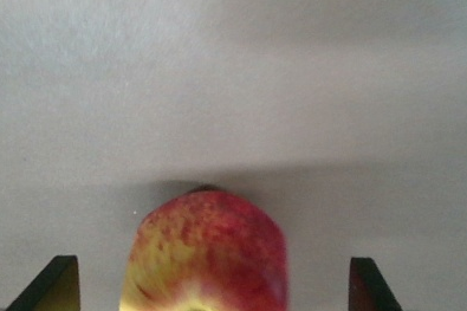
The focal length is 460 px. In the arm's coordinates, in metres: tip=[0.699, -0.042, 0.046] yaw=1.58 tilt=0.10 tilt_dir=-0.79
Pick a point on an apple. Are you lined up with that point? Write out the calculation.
Apple: pixel (206, 282)
Where the gripper would land: (213, 282)
Error right in the picture ~ 0.000 m
Error up in the picture ~ 0.009 m
Picture right, in the arm's axes = (cos(yaw), sin(yaw)) = (cos(1.58), sin(1.58)) = (-0.009, 1.000)
Picture up, in the arm's axes = (-sin(yaw), cos(yaw)) = (-1.000, -0.009)
Move = error right * picture right + error up * picture up = 0.000 * (-0.009, 1.000) + 0.009 * (-1.000, -0.009) = (-0.009, 0.000) m
Goal = tip + move = (0.699, -0.042) + (-0.009, 0.000) = (0.690, -0.042) m
Length of the move = sqrt((-0.009)**2 + 0.000**2) = 0.009 m
Lined up (within 0.02 m)? 0.009 < 0.02, so yes
